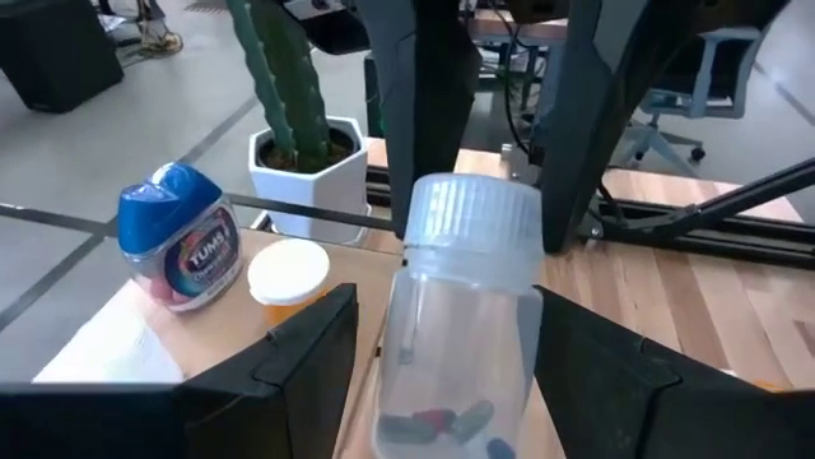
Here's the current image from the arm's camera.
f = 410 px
Query: Estimate the blue jar located at (178, 249)'s real width, not how big it looks in the image.
Result: The blue jar located at (178, 249): about 72 millimeters.
Query: What's the z-distance of the orange bottle located at (287, 276) from the camera?
Result: The orange bottle located at (287, 276) sits about 229 millimeters away.
